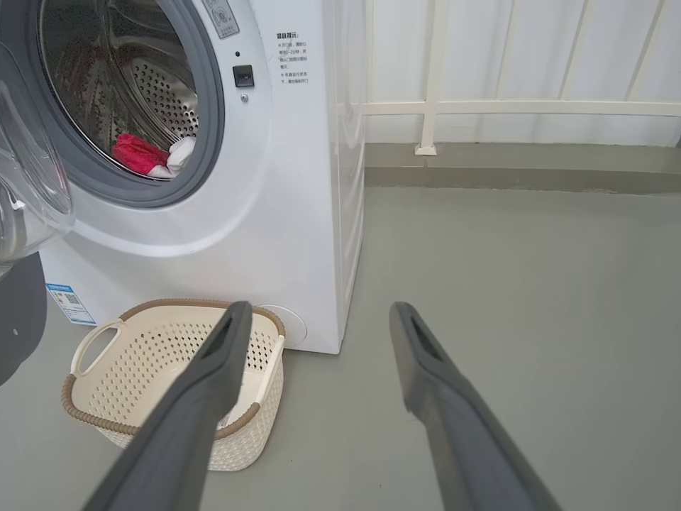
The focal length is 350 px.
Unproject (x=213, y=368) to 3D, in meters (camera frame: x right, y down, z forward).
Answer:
(-0.030, 0.026, 0.077)

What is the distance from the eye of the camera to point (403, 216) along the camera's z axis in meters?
1.131

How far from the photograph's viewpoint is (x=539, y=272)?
2.866 ft

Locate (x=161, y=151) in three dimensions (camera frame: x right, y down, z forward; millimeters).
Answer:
(-325, -188, 615)

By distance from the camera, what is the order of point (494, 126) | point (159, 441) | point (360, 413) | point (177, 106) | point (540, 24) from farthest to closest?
1. point (494, 126)
2. point (540, 24)
3. point (177, 106)
4. point (360, 413)
5. point (159, 441)

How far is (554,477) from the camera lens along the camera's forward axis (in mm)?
484

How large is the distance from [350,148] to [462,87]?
0.900 meters

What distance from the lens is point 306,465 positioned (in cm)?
49.6

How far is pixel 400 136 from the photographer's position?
4.677ft

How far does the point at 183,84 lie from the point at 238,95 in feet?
1.534

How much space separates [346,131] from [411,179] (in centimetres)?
79.4

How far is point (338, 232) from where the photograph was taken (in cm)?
52.4

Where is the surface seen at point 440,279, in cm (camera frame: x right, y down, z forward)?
(23.9, 5.9, 86.3)

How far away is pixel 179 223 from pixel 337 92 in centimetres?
31.0

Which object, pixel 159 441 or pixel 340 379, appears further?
pixel 340 379

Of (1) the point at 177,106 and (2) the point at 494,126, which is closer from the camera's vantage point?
(1) the point at 177,106

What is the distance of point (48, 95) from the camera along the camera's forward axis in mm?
510

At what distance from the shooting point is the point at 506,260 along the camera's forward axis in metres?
0.918

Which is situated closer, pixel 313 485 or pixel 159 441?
pixel 159 441

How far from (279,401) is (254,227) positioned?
0.288m

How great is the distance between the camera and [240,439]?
16.61 inches

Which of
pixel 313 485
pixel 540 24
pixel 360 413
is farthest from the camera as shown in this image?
pixel 540 24

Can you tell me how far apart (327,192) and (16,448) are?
2.233ft
